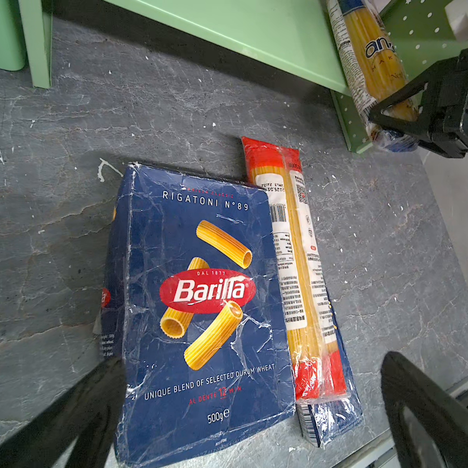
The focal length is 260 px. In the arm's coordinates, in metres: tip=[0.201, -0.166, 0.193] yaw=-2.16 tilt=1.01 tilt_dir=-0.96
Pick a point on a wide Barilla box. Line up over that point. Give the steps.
Wide Barilla box: pixel (194, 328)
Going straight down, the gripper lands at: (167, 365)
Error right in the picture: about 0.018 m
Error up in the picture: about 0.023 m
Picture right, in the arm's axes = (cos(yaw), sin(yaw)) = (cos(-2.16), sin(-2.16)) = (-0.556, -0.831)
Picture up, in the arm's axes = (-sin(yaw), cos(yaw)) = (0.831, -0.556)
Move = error right * picture right + error up * picture up = 0.018 * (-0.556, -0.831) + 0.023 * (0.831, -0.556) = (0.009, -0.028) m
Goal = tip + move = (0.201, -0.166) + (0.009, -0.028) = (0.210, -0.194) m
Distance to move = sqrt(0.009^2 + (-0.028)^2) = 0.029 m
Lined up to begin with (within 0.02 m)? 0.029 >= 0.02, so no
